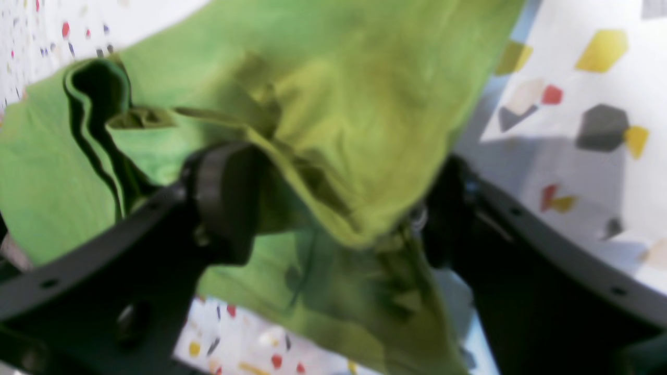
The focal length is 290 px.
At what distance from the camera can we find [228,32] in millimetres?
106

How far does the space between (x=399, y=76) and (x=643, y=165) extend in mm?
77

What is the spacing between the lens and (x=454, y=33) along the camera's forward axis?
79 mm

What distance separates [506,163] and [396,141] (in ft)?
0.136

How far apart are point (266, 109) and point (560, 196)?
108mm

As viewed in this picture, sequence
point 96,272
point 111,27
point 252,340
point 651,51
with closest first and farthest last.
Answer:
point 96,272
point 651,51
point 111,27
point 252,340

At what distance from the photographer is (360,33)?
8.9cm

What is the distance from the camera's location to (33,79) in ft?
0.768

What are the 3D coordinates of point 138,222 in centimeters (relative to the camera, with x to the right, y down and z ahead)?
(-4.6, 0.8, 6.8)

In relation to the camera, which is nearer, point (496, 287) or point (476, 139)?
point (496, 287)

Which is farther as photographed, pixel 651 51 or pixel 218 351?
pixel 218 351

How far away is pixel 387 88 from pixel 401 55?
0.033 ft

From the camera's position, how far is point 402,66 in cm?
8.7

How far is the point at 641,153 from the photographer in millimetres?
83

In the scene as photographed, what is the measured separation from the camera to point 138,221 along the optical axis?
0.224 ft

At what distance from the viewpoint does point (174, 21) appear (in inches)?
5.56

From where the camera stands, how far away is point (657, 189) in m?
0.083

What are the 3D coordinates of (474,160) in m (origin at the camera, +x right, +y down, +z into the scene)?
(0.045, -0.009, 0.092)

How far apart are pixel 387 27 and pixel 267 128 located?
54mm

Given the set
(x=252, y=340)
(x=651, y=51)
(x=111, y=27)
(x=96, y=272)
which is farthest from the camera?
(x=252, y=340)

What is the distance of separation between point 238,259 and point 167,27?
11.5 centimetres

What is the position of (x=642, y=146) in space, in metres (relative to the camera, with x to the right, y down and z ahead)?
(0.090, -0.012, 0.082)

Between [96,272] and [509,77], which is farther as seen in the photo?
[509,77]
